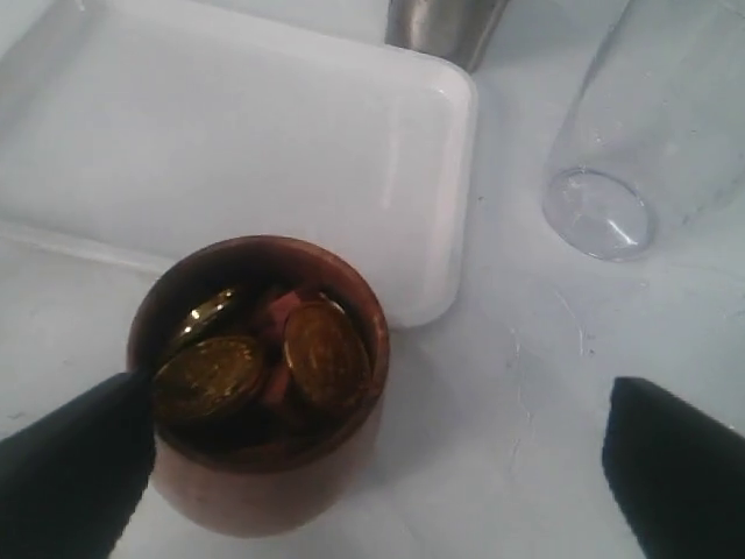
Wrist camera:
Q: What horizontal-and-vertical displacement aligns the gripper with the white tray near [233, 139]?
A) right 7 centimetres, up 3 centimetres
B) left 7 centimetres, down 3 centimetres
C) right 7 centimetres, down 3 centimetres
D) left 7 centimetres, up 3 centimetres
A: D
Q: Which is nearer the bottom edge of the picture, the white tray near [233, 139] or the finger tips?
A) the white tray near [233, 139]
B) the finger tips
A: B
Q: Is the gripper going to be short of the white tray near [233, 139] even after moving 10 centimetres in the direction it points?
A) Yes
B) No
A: A
